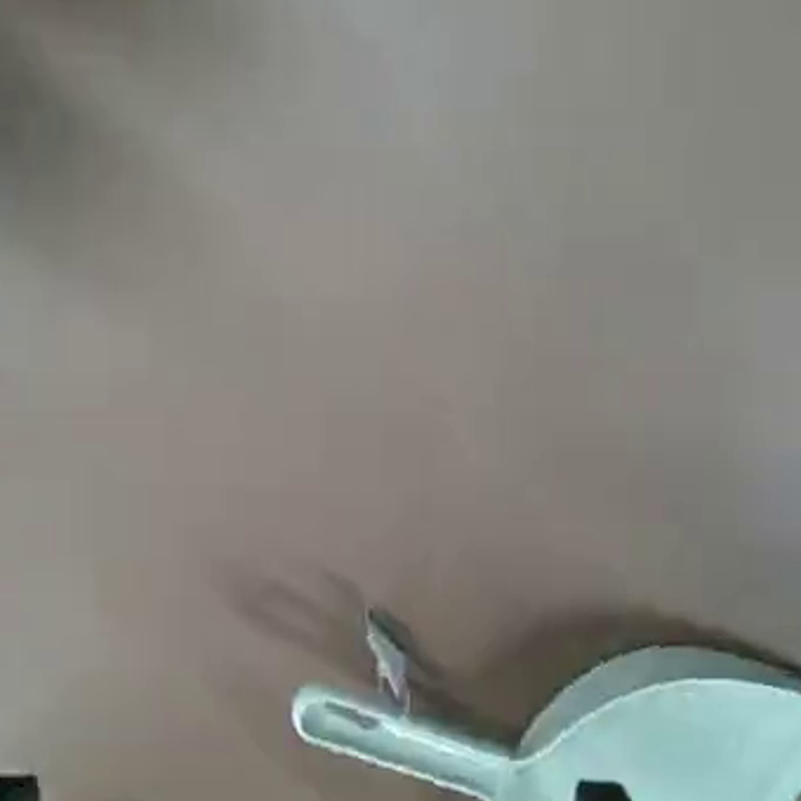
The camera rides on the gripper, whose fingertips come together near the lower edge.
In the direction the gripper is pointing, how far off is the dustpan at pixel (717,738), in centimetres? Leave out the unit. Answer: 34.6
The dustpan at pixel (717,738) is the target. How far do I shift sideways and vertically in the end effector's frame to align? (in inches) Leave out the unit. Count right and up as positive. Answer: (8.0, -5.1)
